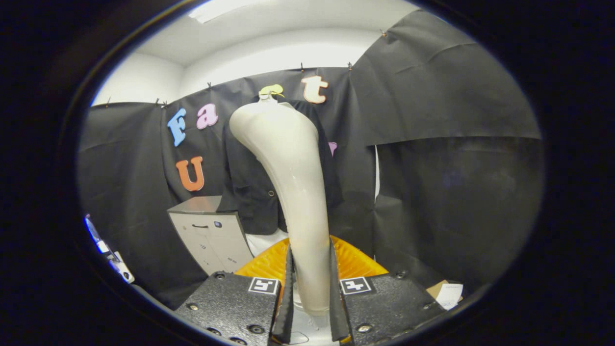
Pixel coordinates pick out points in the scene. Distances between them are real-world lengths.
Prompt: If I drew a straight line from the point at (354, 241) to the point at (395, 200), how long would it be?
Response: 20.3 inches.

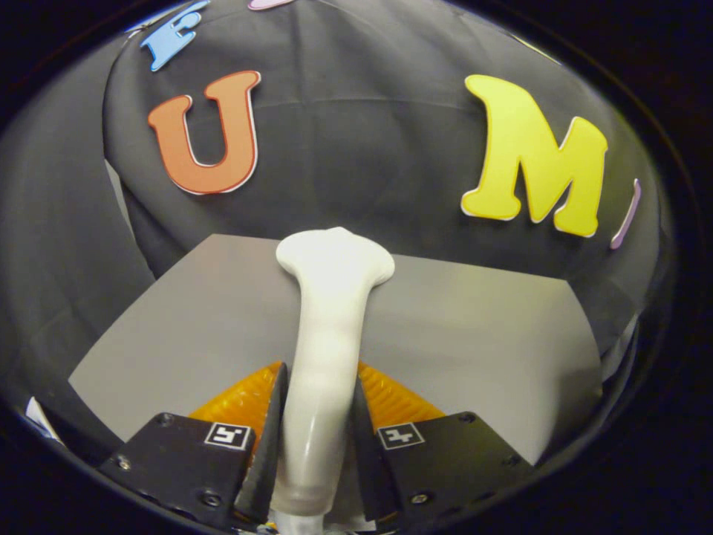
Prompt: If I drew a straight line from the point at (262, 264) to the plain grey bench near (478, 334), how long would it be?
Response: 6.7 inches.

